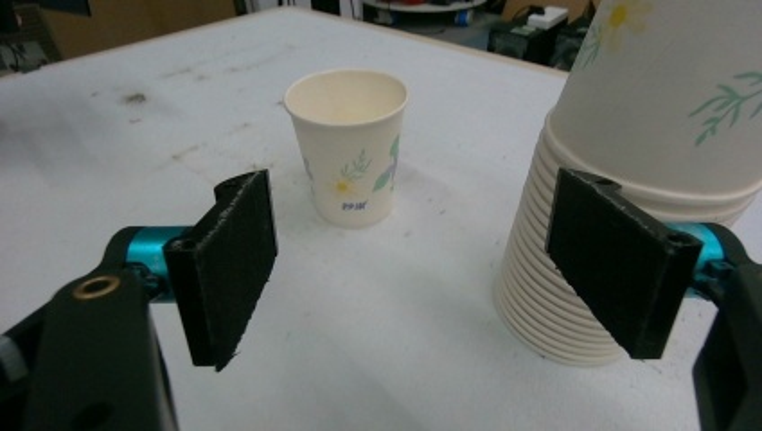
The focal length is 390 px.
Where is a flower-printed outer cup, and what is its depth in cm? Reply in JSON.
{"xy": [345, 103], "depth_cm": 25.3}
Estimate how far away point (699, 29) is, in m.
0.10
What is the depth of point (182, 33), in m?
0.58
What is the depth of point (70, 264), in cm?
23.3
